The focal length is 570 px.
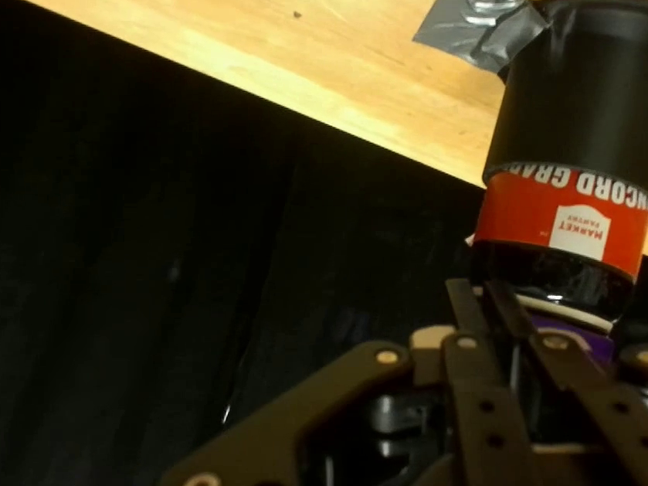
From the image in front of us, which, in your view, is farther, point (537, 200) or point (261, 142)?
point (261, 142)

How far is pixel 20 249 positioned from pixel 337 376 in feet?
2.289

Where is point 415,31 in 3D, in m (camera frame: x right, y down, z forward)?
(0.046, -0.106, 0.281)

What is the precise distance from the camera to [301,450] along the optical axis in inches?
3.67

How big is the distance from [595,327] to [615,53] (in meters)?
0.108

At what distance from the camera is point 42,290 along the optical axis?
0.708 meters

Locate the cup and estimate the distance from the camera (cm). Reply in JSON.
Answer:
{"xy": [562, 226], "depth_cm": 21.1}

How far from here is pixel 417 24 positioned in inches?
10.79

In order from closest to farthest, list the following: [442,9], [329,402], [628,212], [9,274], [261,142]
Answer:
1. [329,402]
2. [628,212]
3. [442,9]
4. [9,274]
5. [261,142]

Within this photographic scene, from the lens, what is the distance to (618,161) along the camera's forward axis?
0.692ft

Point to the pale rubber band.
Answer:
(564, 309)

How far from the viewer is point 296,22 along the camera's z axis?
314mm

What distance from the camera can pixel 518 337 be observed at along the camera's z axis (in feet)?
0.438

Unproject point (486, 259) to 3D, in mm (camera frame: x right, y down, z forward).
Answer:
(68, 7, 229)

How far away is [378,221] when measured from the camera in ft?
2.765

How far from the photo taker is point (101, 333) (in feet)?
2.379

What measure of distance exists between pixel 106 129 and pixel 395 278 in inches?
17.11

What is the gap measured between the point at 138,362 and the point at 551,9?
25.46 inches

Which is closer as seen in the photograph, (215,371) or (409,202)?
(215,371)
